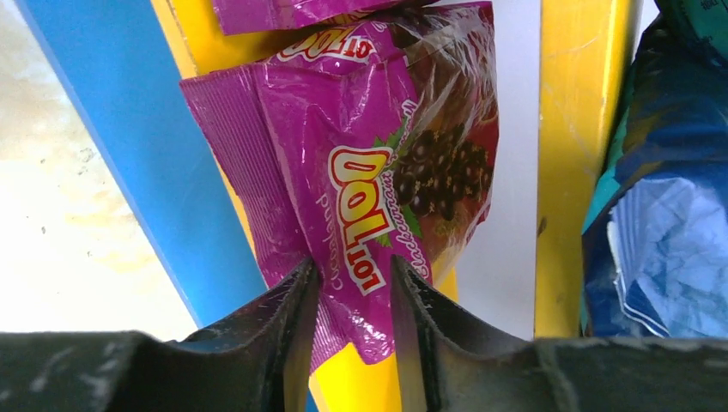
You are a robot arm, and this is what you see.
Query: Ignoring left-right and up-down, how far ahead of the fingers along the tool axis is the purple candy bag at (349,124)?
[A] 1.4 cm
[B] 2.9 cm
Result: [A] 1.4 cm
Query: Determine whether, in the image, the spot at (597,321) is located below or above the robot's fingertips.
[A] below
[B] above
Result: [A] below
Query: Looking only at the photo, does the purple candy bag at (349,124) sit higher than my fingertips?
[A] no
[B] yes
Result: [B] yes
